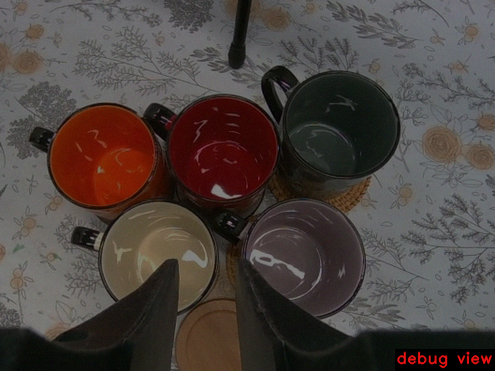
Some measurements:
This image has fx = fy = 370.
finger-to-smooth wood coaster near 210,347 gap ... 216mm
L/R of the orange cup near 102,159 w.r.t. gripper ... left
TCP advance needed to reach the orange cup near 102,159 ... 197mm
